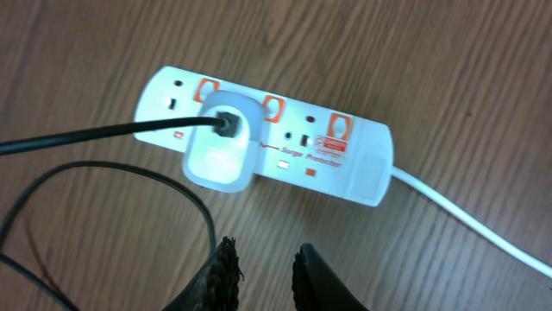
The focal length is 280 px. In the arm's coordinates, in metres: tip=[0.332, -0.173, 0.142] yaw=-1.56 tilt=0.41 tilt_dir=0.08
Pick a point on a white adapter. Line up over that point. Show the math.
White adapter: pixel (219, 161)
Going straight down, the gripper lands at: (279, 191)
Error right in the picture ≈ -0.040 m
Error up in the picture ≈ 0.027 m
Picture right, in the arm's axes = (cos(yaw), sin(yaw)) = (cos(-1.56), sin(-1.56)) = (0.011, -1.000)
Picture up, in the arm's axes = (-sin(yaw), cos(yaw)) = (1.000, 0.011)
Move = error right * picture right + error up * picture up = -0.040 * (0.011, -1.000) + 0.027 * (1.000, 0.011) = (0.027, 0.040) m
New position = tip + move = (0.332, -0.173) + (0.027, 0.040) = (0.359, -0.133) m
Length of the move = sqrt(0.027^2 + 0.040^2) = 0.048 m
Lined up before moving (within 0.02 m)? 0.048 >= 0.02, so no
